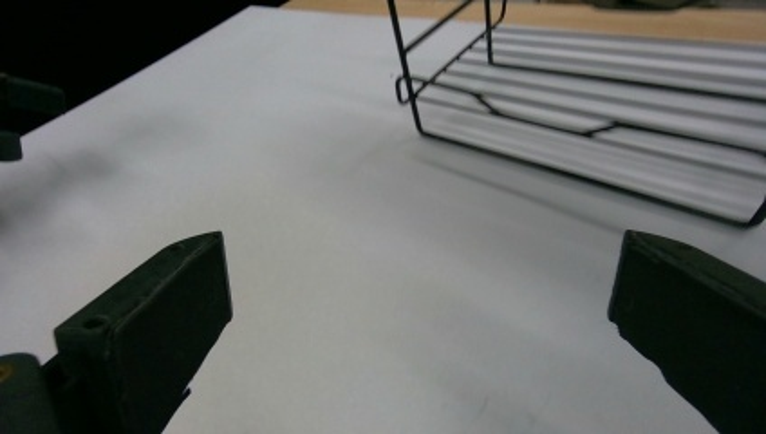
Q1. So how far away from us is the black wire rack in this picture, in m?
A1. Estimated at 0.243 meters.

